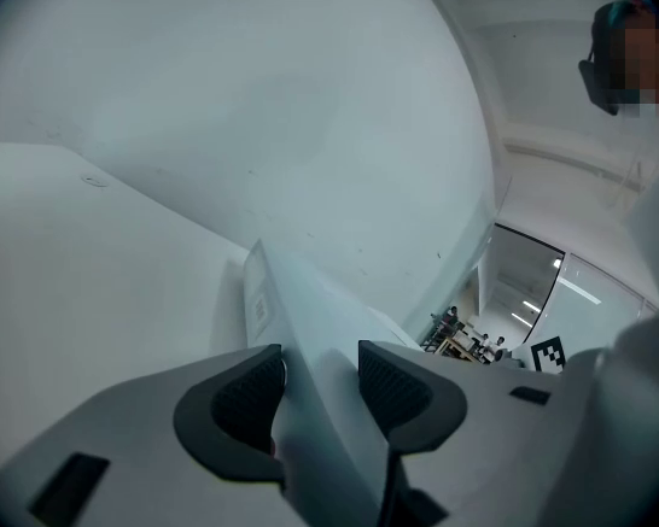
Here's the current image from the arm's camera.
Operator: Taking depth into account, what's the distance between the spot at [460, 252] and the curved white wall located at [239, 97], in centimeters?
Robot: 176.3 cm
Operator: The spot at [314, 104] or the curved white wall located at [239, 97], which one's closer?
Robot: the curved white wall located at [239, 97]
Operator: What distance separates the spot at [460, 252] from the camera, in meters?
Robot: 1.394 m
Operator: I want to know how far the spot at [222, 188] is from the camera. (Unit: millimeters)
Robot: 457 mm
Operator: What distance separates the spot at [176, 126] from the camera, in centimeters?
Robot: 31.7 cm
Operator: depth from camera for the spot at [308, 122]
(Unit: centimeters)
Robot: 47.5 cm
